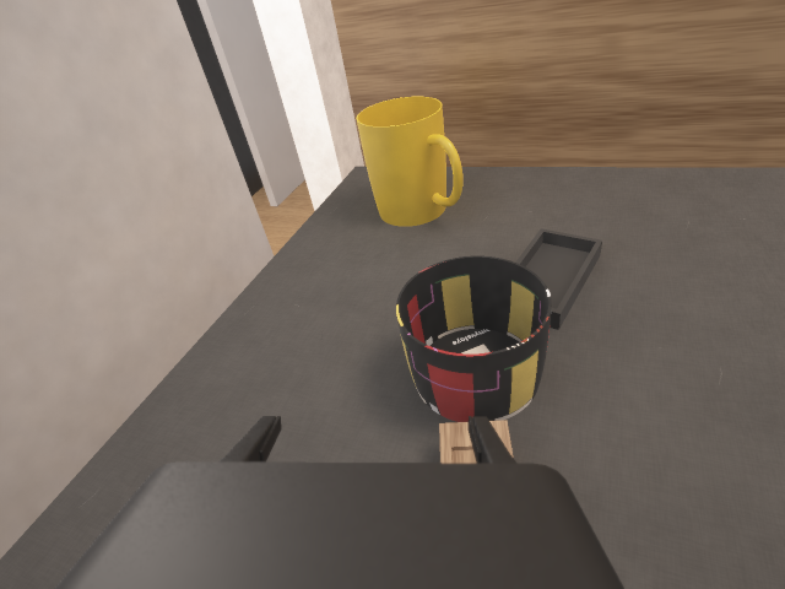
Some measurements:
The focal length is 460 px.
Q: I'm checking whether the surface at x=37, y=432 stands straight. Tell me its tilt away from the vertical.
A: approx. 0°
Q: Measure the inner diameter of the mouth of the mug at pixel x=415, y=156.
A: approx. 0.089 m
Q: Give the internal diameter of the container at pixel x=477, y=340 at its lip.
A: approx. 0.098 m
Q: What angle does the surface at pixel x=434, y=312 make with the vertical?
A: approx. 3°
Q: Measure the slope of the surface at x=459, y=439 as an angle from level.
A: approx. 1°
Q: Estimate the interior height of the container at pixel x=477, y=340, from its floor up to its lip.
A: approx. 0.070 m
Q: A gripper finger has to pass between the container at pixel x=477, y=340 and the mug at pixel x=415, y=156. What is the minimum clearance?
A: approx. 0.150 m
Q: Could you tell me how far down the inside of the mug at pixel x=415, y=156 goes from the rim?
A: approx. 0.116 m
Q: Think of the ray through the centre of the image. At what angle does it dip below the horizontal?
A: approx. 38°
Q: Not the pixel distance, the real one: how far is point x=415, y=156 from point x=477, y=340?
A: approx. 0.213 m
